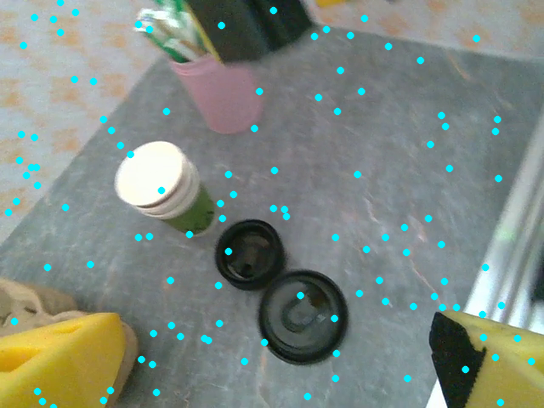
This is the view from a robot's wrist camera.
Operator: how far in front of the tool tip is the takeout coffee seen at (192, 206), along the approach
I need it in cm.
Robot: 31.6 cm
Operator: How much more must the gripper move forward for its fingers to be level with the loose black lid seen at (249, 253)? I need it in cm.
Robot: 30.3 cm
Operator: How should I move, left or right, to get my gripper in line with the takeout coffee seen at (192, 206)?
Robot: left
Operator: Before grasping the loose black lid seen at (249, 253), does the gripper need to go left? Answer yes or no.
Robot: yes
